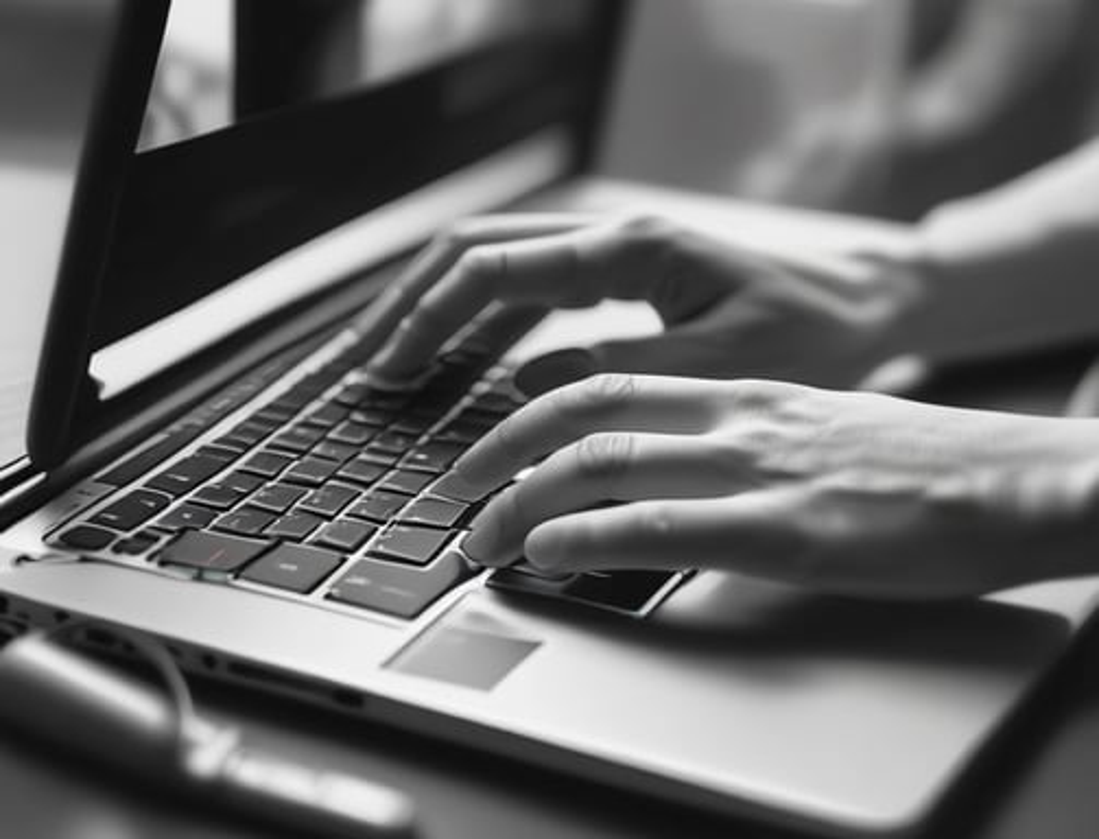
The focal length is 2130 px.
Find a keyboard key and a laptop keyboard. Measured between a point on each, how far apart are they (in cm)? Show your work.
Keyboard key: pixel (400, 584), depth ≈ 43.9 cm
Laptop keyboard: pixel (328, 486), depth ≈ 47.6 cm
Difference across the image ≈ 2.7 cm
Depth difference = 47.6 − 43.9 = 3.7 cm
Total distance = √(difference across the image² + depth difference²) = √(2.7² + 3.7²) = 4.6 cm
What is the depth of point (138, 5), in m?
0.449
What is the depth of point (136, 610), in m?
0.431
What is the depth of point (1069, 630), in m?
0.431
